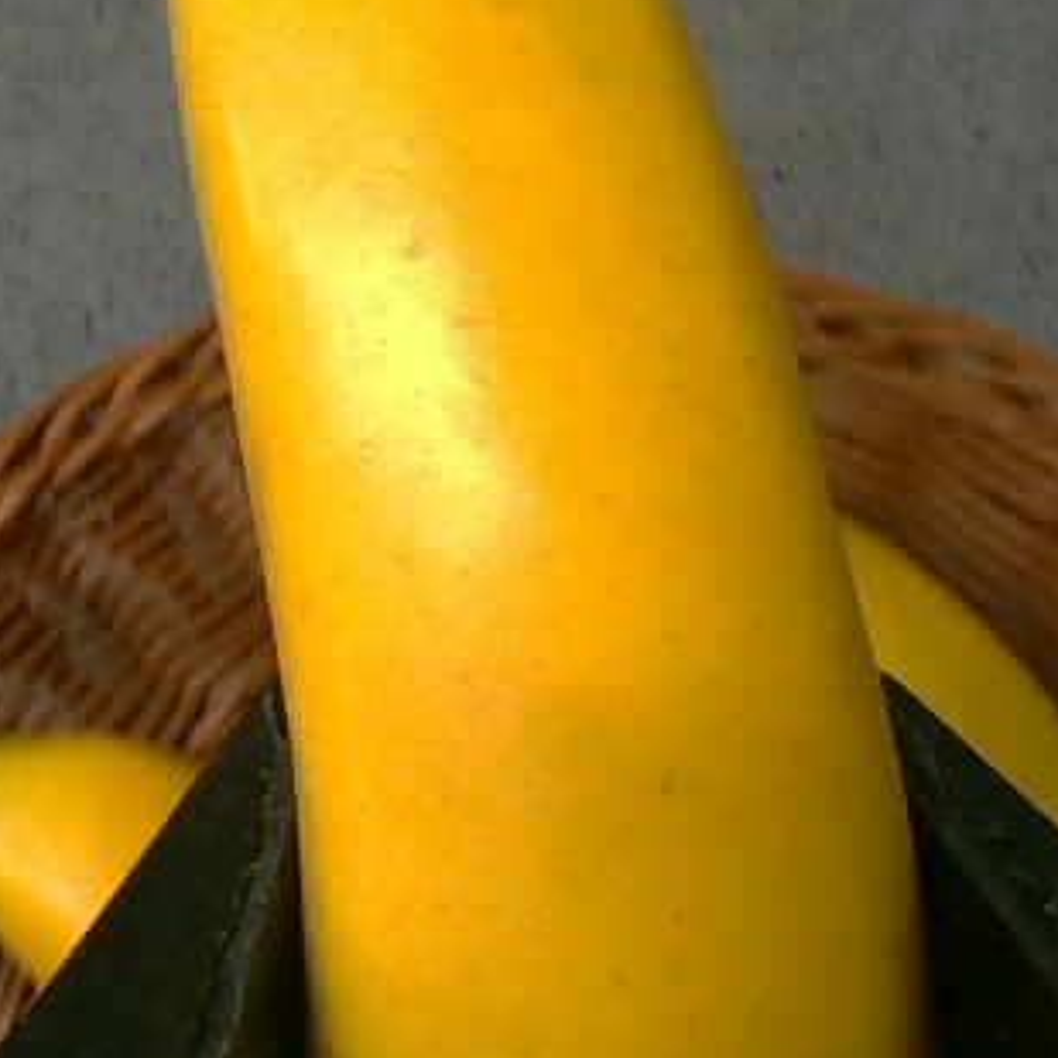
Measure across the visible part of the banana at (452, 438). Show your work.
Actual span ~ 3.4 cm
Edges: (244, 468), (804, 389)
Apparent span = sqrt((804 - 244)**2 + (468 - 389)**2) = 566 px
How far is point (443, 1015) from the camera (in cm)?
7.0
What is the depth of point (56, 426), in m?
0.21
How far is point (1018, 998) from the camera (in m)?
0.07
